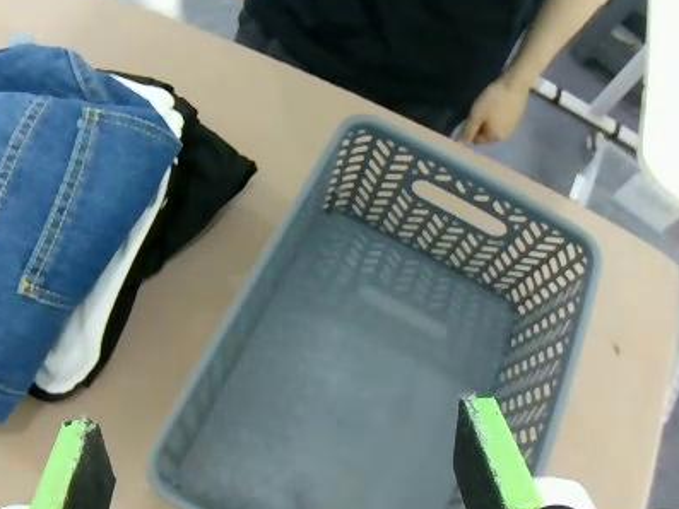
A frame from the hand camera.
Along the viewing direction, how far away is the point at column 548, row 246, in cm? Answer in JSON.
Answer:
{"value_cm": 47.9}
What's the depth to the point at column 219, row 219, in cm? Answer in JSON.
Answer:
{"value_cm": 53.2}
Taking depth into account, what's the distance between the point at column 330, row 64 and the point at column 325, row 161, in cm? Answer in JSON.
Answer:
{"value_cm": 36.5}
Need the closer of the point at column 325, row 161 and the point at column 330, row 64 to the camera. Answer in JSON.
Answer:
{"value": "point at column 325, row 161"}
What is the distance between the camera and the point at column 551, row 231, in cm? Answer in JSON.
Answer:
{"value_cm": 46.6}
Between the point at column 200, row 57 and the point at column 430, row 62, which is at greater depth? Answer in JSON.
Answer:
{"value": "point at column 430, row 62"}
